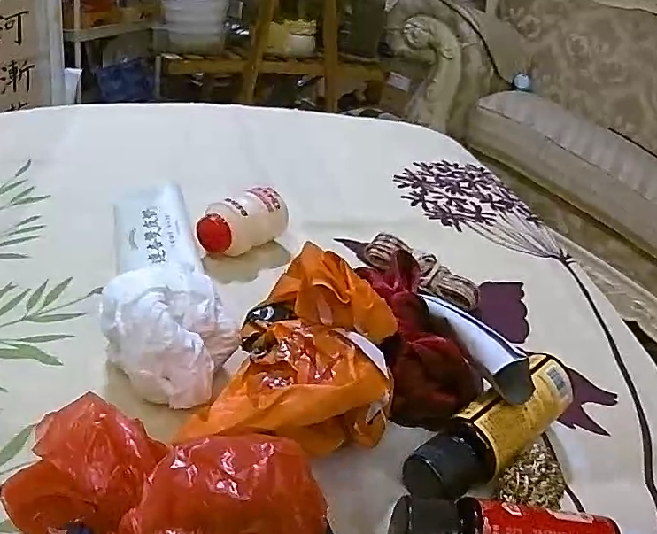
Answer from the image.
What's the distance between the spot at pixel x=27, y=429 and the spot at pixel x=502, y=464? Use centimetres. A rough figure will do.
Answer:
approximately 15 centimeters
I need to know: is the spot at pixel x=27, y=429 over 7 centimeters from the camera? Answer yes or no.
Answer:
yes
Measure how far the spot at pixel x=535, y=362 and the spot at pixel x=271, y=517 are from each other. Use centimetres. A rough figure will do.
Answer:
approximately 12 centimeters
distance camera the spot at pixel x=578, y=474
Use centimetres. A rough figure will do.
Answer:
approximately 18 centimeters
